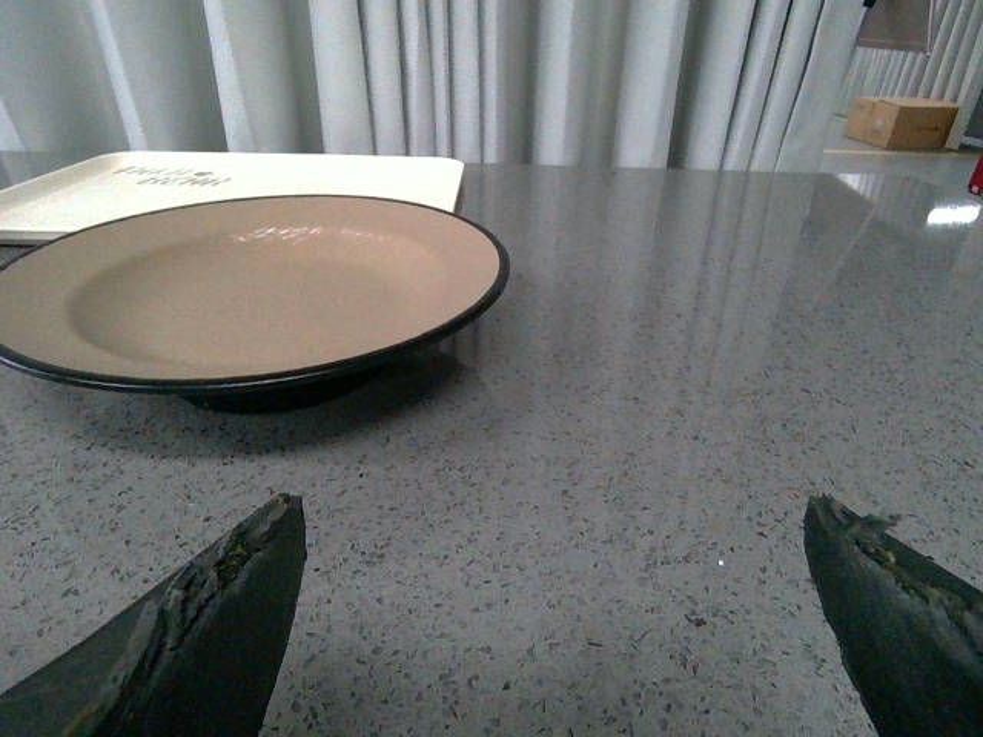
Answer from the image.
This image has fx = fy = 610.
**Question:** Work out how far left or right the plate located at (257, 292) is from the claw. [cm] Reply in plain English.
**Answer:** Just about 12.8cm to the left.

**Question:** How far should I advance the hand so its fingertips are level with the plate located at (257, 292) in cm? Reply in plain English.
**Answer:** Roughly 21.4cm ahead of the tips.

